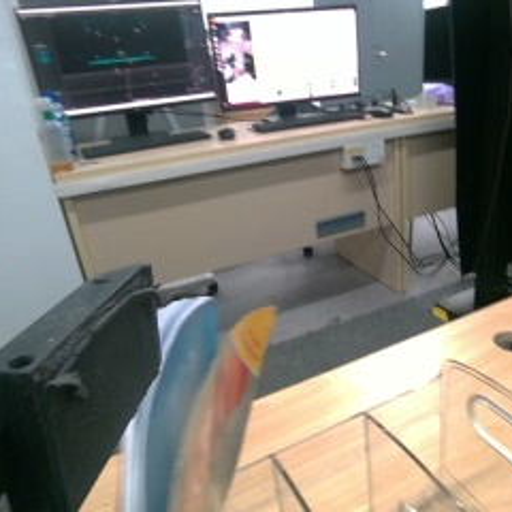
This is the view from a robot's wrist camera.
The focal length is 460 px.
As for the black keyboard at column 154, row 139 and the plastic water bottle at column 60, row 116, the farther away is the black keyboard.
